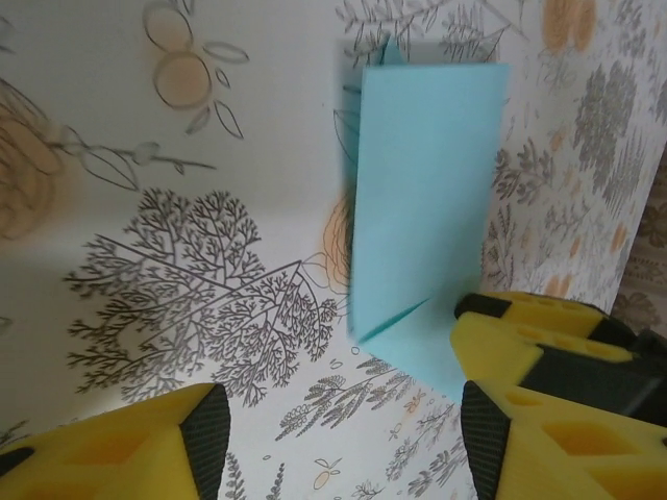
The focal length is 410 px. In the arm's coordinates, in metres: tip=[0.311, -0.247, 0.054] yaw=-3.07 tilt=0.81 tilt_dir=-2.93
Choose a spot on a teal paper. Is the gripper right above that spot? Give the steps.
Teal paper: at (429, 129)
Going straight down, the gripper lands at: (248, 337)
Offset right in the picture ≈ 0.079 m
Offset up in the picture ≈ 0.054 m
Picture right, in the arm's axes = (cos(yaw), sin(yaw)) = (cos(-3.07), sin(-3.07)) = (-0.997, -0.072)
Picture up, in the arm's axes = (-sin(yaw), cos(yaw)) = (0.072, -0.997)
Move = offset right · picture right + offset up · picture up = 0.079 · (-0.997, -0.072) + 0.054 · (0.072, -0.997) = (-0.075, -0.060) m
Goal = tip + move = (0.311, -0.247) + (-0.075, -0.060) = (0.236, -0.307) m
Length of the move = √((-0.075)² + (-0.060)²) = 0.096 m
Lined up (within 0.02 m)? 0.096 ≥ 0.02, so no
